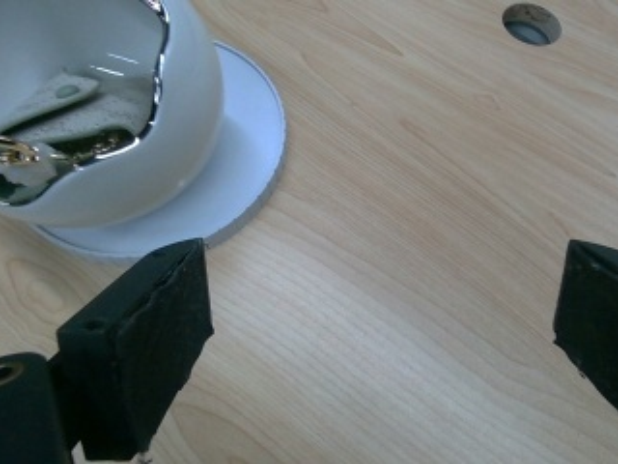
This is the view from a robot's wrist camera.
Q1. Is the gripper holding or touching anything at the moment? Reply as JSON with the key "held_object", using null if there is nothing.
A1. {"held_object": null}

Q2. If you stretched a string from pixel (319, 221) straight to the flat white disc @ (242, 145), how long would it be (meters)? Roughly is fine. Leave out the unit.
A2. 0.07

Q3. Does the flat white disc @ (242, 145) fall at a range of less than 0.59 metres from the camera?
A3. yes

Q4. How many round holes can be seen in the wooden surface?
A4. There is one round hole in the wooden surface.

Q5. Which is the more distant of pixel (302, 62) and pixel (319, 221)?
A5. pixel (302, 62)

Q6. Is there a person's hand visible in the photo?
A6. No, none is visible.

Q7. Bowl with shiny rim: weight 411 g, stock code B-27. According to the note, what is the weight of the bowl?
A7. 411 g

